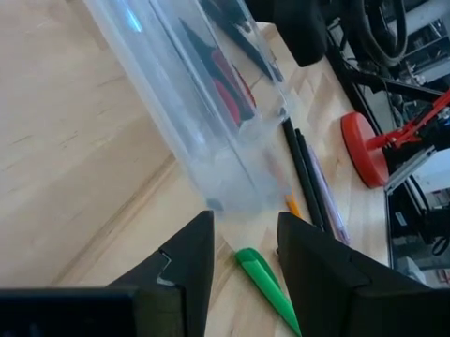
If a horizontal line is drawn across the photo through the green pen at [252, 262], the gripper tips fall above it.
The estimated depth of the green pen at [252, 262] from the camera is 21.6 centimeters.
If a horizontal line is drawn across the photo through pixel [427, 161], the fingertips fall below it.
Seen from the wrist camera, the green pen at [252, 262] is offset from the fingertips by 1.3 centimeters right.
